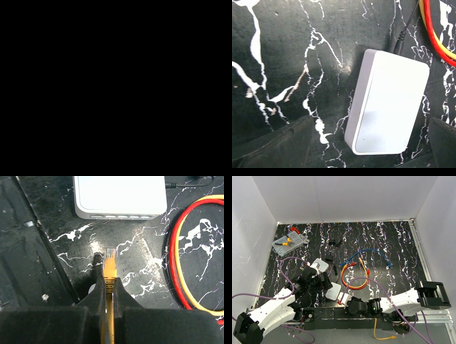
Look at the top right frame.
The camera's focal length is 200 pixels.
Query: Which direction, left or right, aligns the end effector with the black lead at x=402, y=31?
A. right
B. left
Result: A. right
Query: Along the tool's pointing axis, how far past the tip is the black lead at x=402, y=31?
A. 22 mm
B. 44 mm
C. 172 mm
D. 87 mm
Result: D. 87 mm
